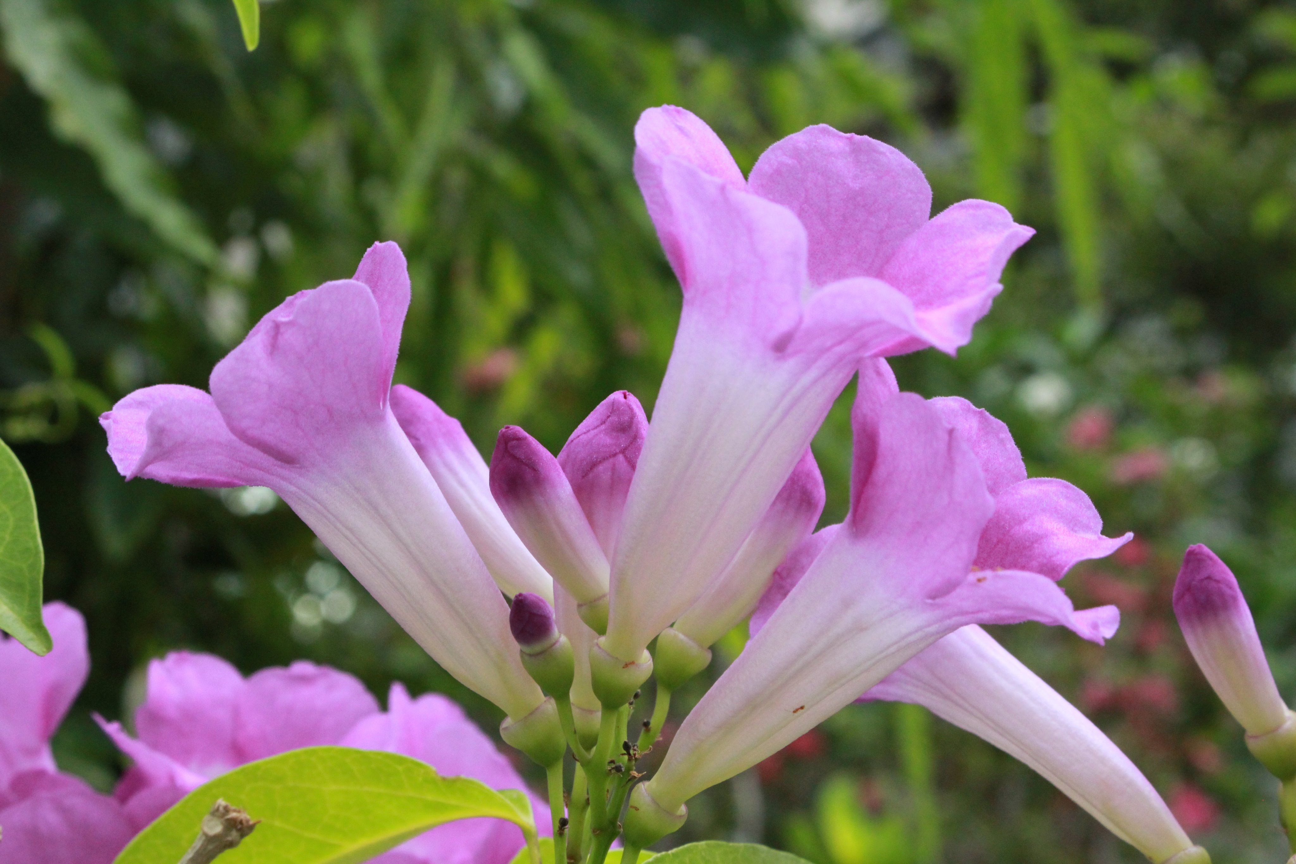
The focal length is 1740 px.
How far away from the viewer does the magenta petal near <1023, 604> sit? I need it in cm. 19.5 cm or so.
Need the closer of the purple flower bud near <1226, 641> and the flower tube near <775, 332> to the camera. That would be the flower tube.
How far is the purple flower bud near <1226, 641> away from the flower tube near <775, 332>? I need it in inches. Close to 3.2 in.
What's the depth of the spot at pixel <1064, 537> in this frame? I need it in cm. The camera is 21.4 cm from the spot at pixel <1064, 537>.
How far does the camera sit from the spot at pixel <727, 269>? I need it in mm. I'd say 202 mm.
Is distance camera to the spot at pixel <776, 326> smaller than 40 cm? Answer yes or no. yes
